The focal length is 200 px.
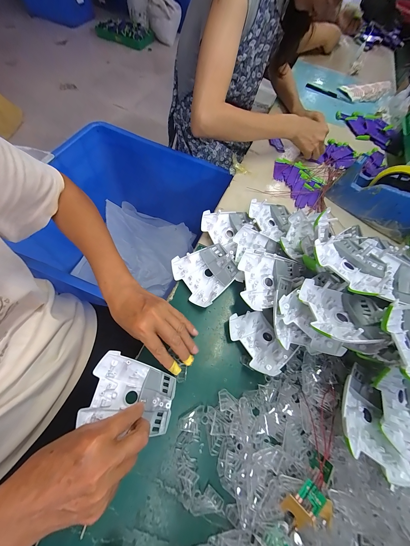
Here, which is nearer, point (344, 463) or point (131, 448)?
point (131, 448)

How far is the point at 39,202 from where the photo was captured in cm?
29.5

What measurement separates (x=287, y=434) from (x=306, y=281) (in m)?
0.204

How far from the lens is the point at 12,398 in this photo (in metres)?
0.278

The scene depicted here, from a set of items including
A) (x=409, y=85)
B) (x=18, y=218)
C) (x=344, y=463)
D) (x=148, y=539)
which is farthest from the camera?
(x=409, y=85)

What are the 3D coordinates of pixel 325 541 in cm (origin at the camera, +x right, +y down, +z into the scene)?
(12.9, 28.6, 21.8)

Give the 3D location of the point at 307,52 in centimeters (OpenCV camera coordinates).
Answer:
(49.0, -105.7, 97.9)

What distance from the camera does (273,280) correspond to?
364mm

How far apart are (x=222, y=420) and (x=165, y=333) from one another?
14.1 centimetres

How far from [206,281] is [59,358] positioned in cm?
28.3

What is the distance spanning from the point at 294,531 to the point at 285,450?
7.1 centimetres

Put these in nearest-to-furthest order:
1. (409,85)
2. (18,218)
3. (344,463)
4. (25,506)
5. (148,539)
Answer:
(25,506), (148,539), (344,463), (18,218), (409,85)

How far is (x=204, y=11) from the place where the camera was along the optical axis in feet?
1.432

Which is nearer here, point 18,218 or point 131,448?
point 131,448

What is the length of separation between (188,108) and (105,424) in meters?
0.773

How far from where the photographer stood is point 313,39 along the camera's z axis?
2.933 ft

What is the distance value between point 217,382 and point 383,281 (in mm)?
264

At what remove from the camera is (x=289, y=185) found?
517 millimetres

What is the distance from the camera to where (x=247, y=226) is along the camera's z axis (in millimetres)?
374

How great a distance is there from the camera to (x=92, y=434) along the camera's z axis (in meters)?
0.197

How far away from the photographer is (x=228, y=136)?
1.578 ft

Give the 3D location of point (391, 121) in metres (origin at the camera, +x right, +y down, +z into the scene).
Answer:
(0.643, -0.525, 0.706)
